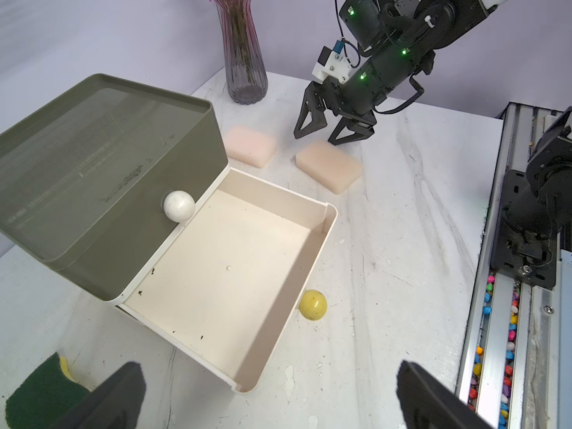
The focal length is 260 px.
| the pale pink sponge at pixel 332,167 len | 12.3 cm |
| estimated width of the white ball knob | 2.9 cm |
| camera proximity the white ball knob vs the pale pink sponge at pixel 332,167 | the white ball knob |
